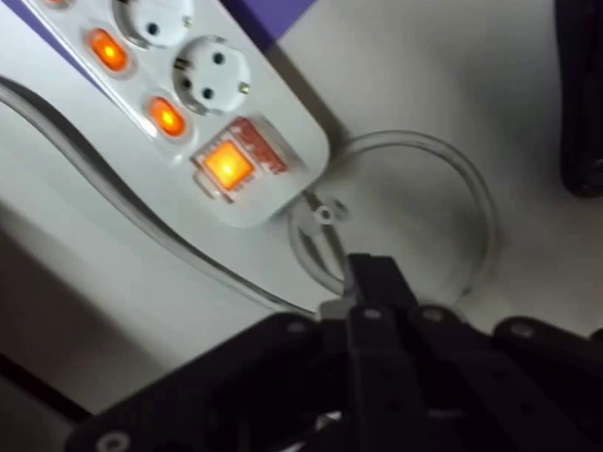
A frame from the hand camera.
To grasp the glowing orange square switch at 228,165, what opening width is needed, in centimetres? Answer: approximately 2.1 centimetres
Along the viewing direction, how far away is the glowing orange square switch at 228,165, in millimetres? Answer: approximately 288 millimetres
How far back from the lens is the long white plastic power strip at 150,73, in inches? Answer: approximately 10.8 inches
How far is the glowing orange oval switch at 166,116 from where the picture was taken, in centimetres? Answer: approximately 28.0 centimetres
